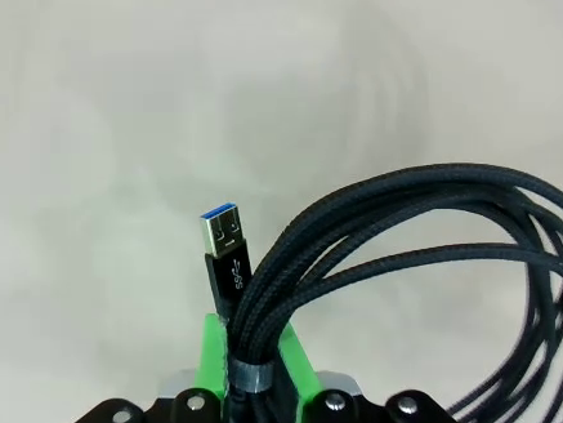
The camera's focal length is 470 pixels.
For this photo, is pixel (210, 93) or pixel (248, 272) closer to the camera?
Pixel (248, 272)
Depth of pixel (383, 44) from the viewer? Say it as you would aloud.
Twenty-one centimetres
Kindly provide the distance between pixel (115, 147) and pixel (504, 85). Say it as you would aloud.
Twenty centimetres
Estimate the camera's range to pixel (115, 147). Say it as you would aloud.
Twenty-one centimetres
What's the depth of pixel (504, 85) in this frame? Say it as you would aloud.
Twenty-two centimetres
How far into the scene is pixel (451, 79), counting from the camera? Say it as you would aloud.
Twenty-one centimetres
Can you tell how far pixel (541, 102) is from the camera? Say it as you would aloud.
Twenty-two centimetres
